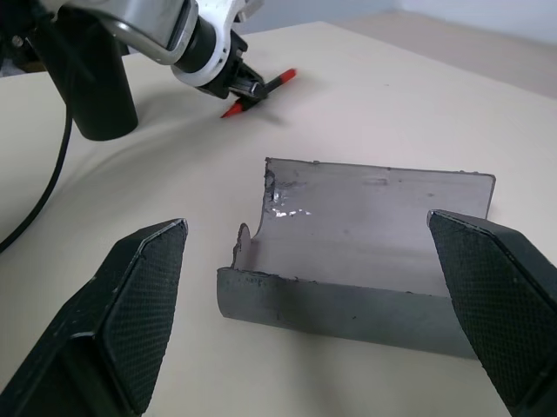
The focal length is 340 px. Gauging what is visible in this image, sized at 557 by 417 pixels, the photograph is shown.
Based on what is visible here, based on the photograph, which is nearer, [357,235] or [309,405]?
[309,405]

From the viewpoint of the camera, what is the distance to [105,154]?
0.337 metres

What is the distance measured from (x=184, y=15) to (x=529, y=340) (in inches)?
11.79

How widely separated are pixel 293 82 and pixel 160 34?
0.714ft

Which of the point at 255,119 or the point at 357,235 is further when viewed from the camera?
the point at 255,119

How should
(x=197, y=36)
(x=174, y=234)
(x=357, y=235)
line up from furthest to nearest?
1. (x=197, y=36)
2. (x=357, y=235)
3. (x=174, y=234)

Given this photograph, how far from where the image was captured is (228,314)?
178mm

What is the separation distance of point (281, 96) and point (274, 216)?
0.224 meters

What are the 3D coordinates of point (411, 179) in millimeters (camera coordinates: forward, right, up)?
(234, 93, 19)

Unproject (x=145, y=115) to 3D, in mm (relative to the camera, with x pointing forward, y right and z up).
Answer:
(398, -149, 106)

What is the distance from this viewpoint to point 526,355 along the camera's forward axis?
6.2 centimetres

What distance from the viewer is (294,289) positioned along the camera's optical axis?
0.532 feet

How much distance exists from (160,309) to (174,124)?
0.333 meters

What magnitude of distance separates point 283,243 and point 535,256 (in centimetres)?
16.8

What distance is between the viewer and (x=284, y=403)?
0.505 ft

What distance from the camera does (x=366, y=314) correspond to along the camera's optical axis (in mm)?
163

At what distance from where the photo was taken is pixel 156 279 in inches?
3.01

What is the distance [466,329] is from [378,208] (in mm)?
162

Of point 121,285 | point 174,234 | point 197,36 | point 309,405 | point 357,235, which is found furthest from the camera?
point 197,36

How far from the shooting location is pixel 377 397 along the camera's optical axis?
15.1cm

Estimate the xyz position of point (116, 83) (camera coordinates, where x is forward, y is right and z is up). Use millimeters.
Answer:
(338, -156, 122)

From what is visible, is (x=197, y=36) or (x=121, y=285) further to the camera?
(x=197, y=36)

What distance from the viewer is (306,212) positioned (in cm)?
24.3
